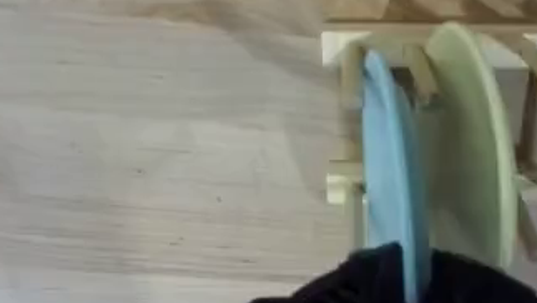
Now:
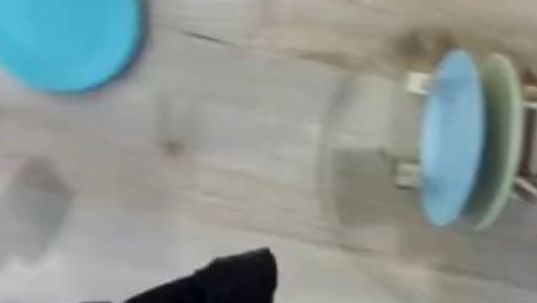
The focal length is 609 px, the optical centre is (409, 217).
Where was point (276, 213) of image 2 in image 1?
[161, 247]
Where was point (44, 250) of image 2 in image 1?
out of view
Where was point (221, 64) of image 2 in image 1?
out of view
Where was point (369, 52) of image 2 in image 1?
out of view
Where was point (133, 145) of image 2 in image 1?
out of view
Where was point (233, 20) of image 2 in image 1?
out of view
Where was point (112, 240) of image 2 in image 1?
out of view
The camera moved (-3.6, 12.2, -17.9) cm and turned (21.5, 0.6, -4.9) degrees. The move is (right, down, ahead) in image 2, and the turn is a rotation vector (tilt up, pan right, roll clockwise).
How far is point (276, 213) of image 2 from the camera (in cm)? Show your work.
In image 1: (161, 247)
Lens distortion: small
Without the rotation = (161, 247) rotated by (-21.5, -0.6, 4.9) degrees = (119, 468)
Parallax in y = 468 − 213 = 255 px
Pixels from centre = 468 − 217 = 251 px
Depth = (focal length × move down − pixels from centre × move ahead) / parallax = (609 × 12.2 − 251 × (-17.9)) / 255 = (7429.8 − (-4492.9)) / 255 = 11922.7 / 255 = 46.8 cm
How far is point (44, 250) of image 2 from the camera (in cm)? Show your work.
In image 1: out of view, so can't triangulate
Depth by eye ≈ 46.4 cm
